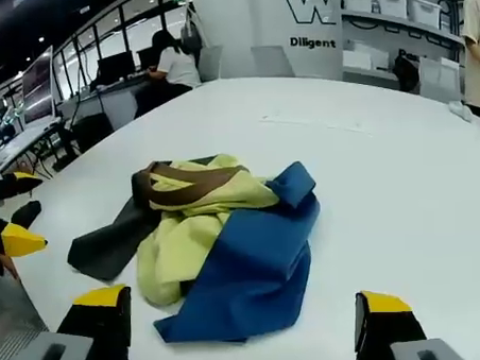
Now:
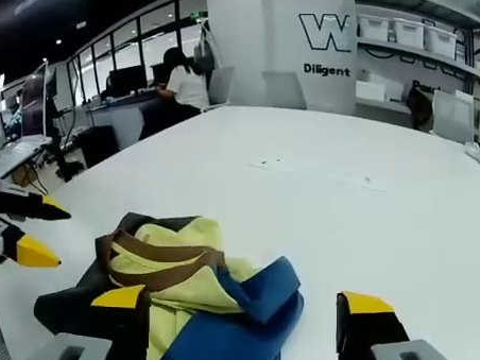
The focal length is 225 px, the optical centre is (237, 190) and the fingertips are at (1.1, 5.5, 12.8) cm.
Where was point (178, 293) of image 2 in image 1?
[219, 194]
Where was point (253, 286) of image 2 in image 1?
[282, 178]
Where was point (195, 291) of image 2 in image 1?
[235, 188]
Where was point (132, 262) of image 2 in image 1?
[171, 185]
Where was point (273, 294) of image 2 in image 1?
[298, 183]
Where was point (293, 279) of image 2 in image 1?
[309, 178]
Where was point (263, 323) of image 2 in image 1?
[294, 207]
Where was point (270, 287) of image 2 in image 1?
[294, 178]
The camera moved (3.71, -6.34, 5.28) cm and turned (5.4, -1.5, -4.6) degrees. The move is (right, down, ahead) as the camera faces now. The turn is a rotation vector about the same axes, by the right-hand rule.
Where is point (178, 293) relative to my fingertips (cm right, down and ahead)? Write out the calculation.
Match in image 1: (219, 194)
Lens distortion: too large to triangulate
Depth by eye ~ 17.4 cm
Right of the camera ~ -5.1 cm
Down from the camera ~ 8.8 cm
Offset = (right, down, depth) - fingertips = (-5.1, 8.8, 17.4) - (1.1, 5.5, 12.8) = (-6.2, 3.3, 4.6) cm
Would closing now pinch that exact spot? no
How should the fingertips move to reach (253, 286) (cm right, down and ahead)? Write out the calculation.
Match in image 1: (282, 178)
Lens distortion: too large to triangulate
Depth by eye ~ 16.6 cm
Right of the camera ~ 1.2 cm
Down from the camera ~ 7.5 cm
Offset = (right, down, depth) - fingertips = (1.2, 7.5, 16.6) - (1.1, 5.5, 12.8) = (0.1, 2.0, 3.8) cm
Would closing now pinch that exact spot? no
